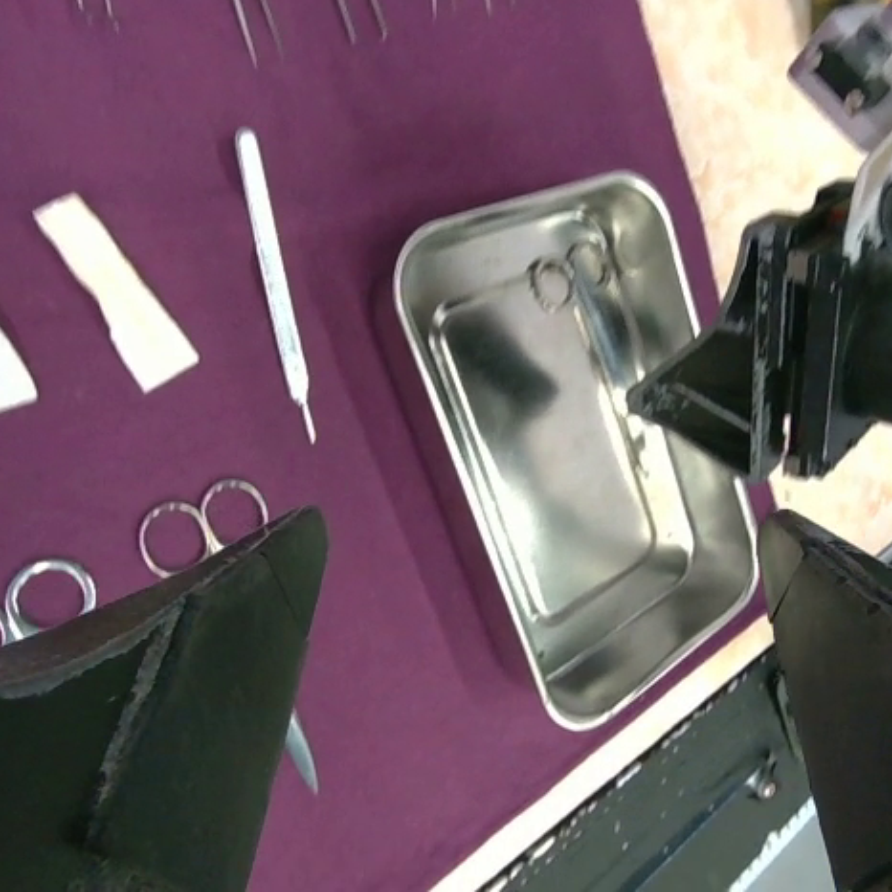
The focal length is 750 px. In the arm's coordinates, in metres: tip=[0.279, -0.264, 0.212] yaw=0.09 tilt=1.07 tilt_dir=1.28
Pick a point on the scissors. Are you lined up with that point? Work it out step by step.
Scissors: at (198, 510)
Going straight down, the gripper lands at: (285, 512)
Offset right in the picture ≈ -0.034 m
Offset up in the picture ≈ 0.001 m
Picture right, in the arm's axes = (cos(yaw), sin(yaw)) = (cos(0.09), sin(0.09)) = (0.996, 0.090)
Picture up, in the arm's axes = (-sin(yaw), cos(yaw)) = (-0.090, 0.996)
Move = offset right × picture right + offset up × picture up = -0.034 × (0.996, 0.090) + 0.001 × (-0.090, 0.996) = (-0.034, -0.002) m
Target = tip + move = (0.279, -0.264) + (-0.034, -0.002) = (0.245, -0.266) m
Distance to move = √((-0.034)² + (-0.002)²) = 0.034 m
Lined up (within 0.02 m)? 0.034 ≥ 0.02, so no
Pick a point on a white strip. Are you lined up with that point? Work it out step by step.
White strip: at (156, 351)
Going straight down, the gripper lands at: (285, 512)
Offset right in the picture ≈ -0.052 m
Offset up in the picture ≈ 0.061 m
Picture right, in the arm's axes = (cos(yaw), sin(yaw)) = (cos(0.09), sin(0.09)) = (0.996, 0.090)
Picture up, in the arm's axes = (-sin(yaw), cos(yaw)) = (-0.090, 0.996)
Move = offset right × picture right + offset up × picture up = -0.052 × (0.996, 0.090) + 0.061 × (-0.090, 0.996) = (-0.057, 0.056) m
Target = tip + move = (0.279, -0.264) + (-0.057, 0.056) = (0.222, -0.208) m
Distance to move = √((-0.057)² + 0.056²) = 0.080 m
Lined up (within 0.02 m)? 0.080 ≥ 0.02, so no
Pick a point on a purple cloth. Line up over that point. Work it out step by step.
Purple cloth: at (466, 111)
Going straight down, the gripper lands at: (285, 512)
Offset right in the picture ≈ 0.076 m
Offset up in the picture ≈ 0.190 m
Picture right, in the arm's axes = (cos(yaw), sin(yaw)) = (cos(0.09), sin(0.09)) = (0.996, 0.090)
Picture up, in the arm's axes = (-sin(yaw), cos(yaw)) = (-0.090, 0.996)
Move = offset right × picture right + offset up × picture up = 0.076 × (0.996, 0.090) + 0.190 × (-0.090, 0.996) = (0.059, 0.196) m
Target = tip + move = (0.279, -0.264) + (0.059, 0.196) = (0.338, -0.068) m
Distance to move = √(0.059² + 0.196²) = 0.205 m
Lined up before moving (within 0.02 m)? 0.205 ≥ 0.02, so no
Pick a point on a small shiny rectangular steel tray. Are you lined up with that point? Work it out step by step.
Small shiny rectangular steel tray: at (538, 303)
Going straight down, the gripper lands at: (285, 512)
Offset right in the picture ≈ 0.125 m
Offset up in the picture ≈ 0.105 m
Picture right, in the arm's axes = (cos(yaw), sin(yaw)) = (cos(0.09), sin(0.09)) = (0.996, 0.090)
Picture up, in the arm's axes = (-sin(yaw), cos(yaw)) = (-0.090, 0.996)
Move = offset right × picture right + offset up × picture up = 0.125 × (0.996, 0.090) + 0.105 × (-0.090, 0.996) = (0.115, 0.116) m
Target = tip + move = (0.279, -0.264) + (0.115, 0.116) = (0.394, -0.148) m
Distance to move = √(0.115² + 0.116²) = 0.163 m
Lined up (within 0.02 m)? 0.163 ≥ 0.02, so no
